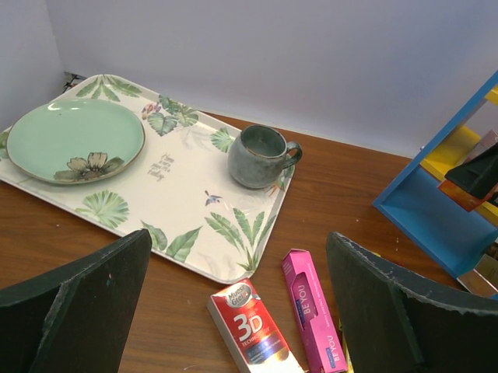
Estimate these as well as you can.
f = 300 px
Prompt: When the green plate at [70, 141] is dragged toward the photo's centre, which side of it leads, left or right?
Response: right

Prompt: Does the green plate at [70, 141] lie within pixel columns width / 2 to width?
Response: no

